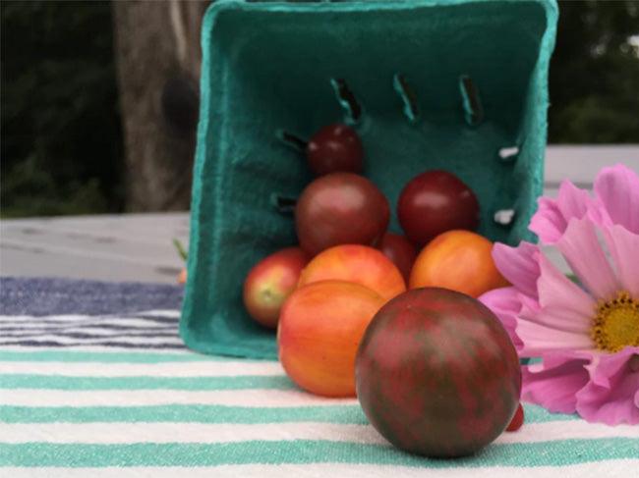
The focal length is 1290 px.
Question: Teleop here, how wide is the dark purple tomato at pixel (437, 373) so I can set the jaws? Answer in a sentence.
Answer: The real-world width of the dark purple tomato at pixel (437, 373) is close to 1.5 inches.

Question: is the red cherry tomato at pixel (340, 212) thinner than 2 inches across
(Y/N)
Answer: Y

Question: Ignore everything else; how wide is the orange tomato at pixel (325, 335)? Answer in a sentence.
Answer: For the orange tomato at pixel (325, 335), the width is 1.2 inches.

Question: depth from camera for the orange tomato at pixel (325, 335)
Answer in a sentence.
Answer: The camera's distance to the orange tomato at pixel (325, 335) comes out to 13.7 inches.

